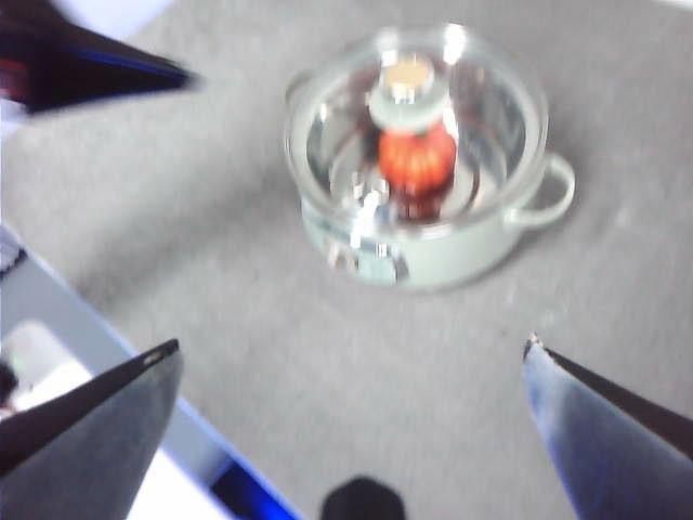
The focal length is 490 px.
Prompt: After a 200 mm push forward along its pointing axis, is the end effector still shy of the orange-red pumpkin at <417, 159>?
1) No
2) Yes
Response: 2) Yes

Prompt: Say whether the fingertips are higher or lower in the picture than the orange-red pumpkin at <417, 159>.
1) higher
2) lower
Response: 2) lower

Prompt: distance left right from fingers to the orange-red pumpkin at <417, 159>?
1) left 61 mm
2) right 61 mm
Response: 2) right 61 mm

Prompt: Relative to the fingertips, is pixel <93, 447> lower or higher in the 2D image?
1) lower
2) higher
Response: 1) lower

